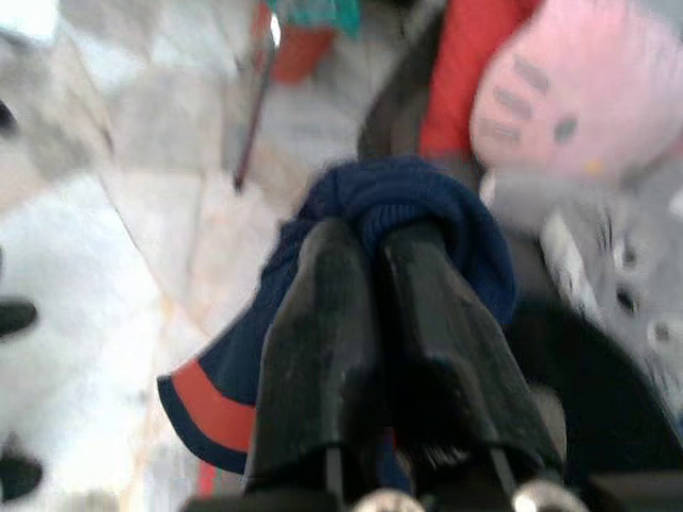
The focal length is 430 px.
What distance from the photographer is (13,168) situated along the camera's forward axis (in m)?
0.889

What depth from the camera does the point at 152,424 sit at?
0.794m

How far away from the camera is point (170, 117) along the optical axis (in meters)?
1.066

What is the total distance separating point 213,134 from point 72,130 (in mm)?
309

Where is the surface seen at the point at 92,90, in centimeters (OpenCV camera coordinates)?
(-59.2, -38.1, 102.3)

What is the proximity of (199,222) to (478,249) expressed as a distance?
0.960m

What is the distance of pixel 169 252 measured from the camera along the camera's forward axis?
3.059 ft

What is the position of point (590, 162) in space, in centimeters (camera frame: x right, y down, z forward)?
(40.9, -14.6, 71.3)

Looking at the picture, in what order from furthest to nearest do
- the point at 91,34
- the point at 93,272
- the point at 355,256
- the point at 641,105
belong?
the point at 91,34 > the point at 93,272 > the point at 641,105 > the point at 355,256

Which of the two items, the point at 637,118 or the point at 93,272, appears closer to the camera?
the point at 637,118

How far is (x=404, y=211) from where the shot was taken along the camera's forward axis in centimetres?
8.2

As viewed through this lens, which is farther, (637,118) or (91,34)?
(91,34)

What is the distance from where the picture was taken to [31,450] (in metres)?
0.725

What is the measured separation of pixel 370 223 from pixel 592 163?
0.765 metres

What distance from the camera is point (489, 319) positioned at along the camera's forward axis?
2.72 inches

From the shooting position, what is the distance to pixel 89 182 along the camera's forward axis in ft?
3.054

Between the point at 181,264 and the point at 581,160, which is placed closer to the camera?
the point at 581,160

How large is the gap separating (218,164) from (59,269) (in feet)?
1.352

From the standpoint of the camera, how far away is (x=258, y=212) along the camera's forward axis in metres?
1.047

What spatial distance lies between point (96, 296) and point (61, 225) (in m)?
0.168

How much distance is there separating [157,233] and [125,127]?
0.929 ft

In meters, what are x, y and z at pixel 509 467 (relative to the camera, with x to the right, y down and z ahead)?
(0.027, 0.035, 0.069)

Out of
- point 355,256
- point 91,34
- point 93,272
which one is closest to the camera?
point 355,256
